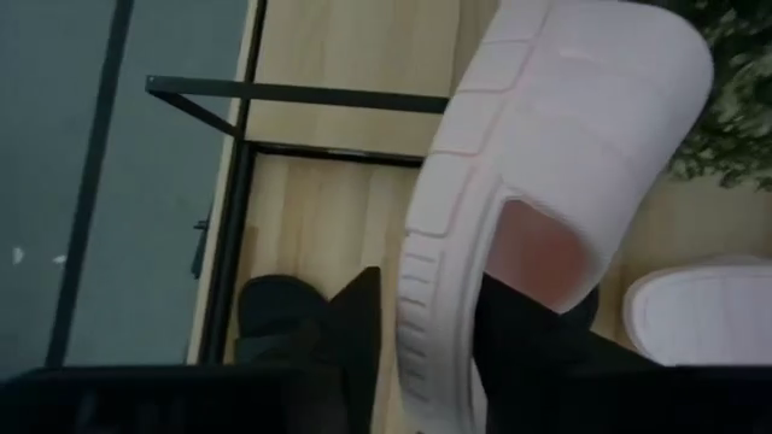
1. the pale pink slide at x=577, y=103 less than 15 centimeters from the end effector fingertips
(Y/N)
Y
